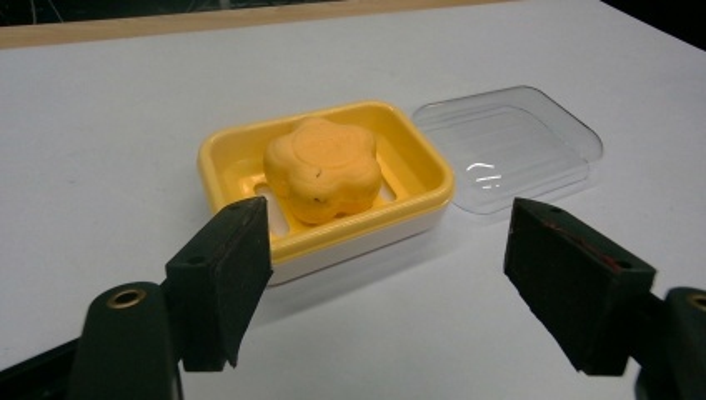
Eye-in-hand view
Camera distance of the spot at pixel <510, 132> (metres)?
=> About 0.296m from the camera.
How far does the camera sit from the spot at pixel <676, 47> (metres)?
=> 0.451m.
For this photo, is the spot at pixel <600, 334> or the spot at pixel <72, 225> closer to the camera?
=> The spot at pixel <600, 334>, it seems.
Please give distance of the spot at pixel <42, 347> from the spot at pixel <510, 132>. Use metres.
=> Close to 0.322m.
